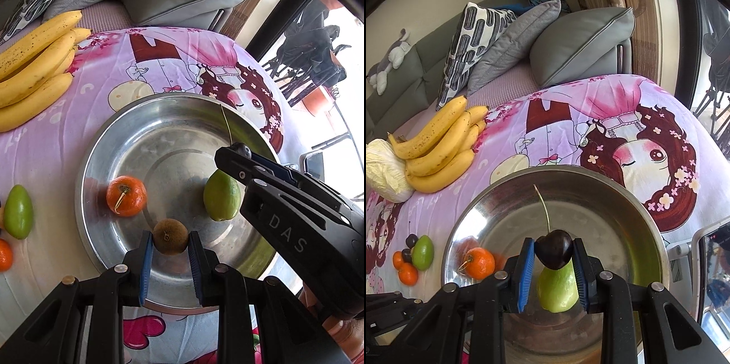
Distance of the basin at pixel (x=102, y=156) from the lens in mm? No need to be exact.
151 mm
how far the spot at (x=257, y=207) from the basin at pixel (x=102, y=156)
In mm, please. No need to be exact.
139 mm
how about the spot at (x=256, y=159), is it farther than 300 mm from the camera
(yes/no)
no
